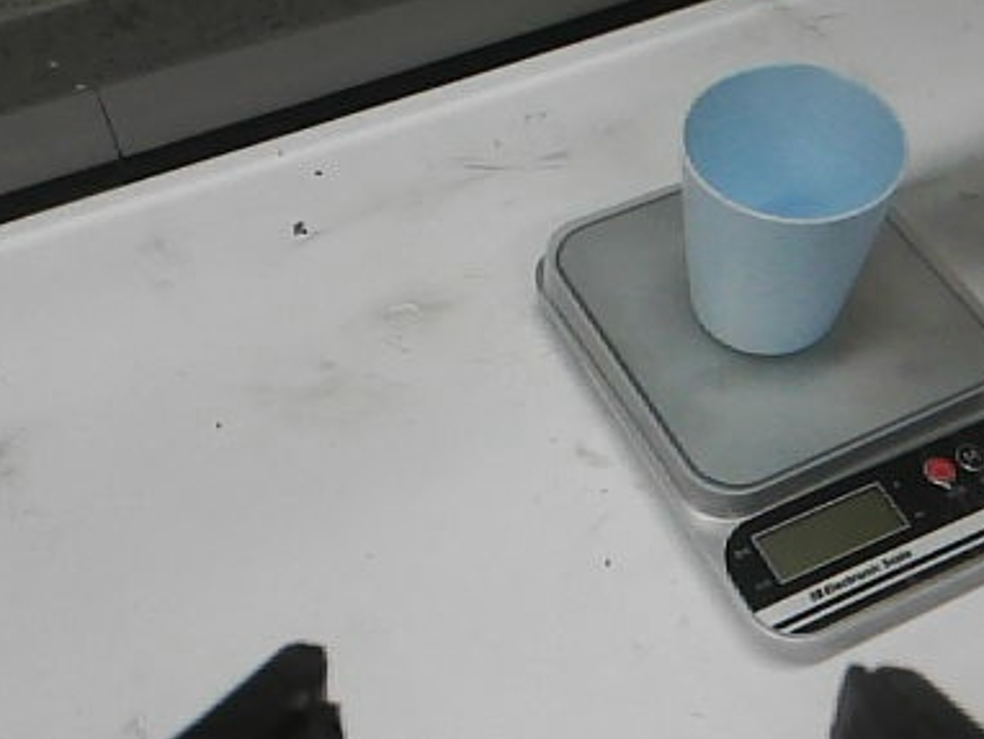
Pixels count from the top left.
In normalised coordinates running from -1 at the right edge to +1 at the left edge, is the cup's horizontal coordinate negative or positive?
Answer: Negative
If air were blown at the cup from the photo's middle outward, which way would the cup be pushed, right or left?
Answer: Right
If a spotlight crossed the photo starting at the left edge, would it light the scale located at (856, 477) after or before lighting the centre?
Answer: After
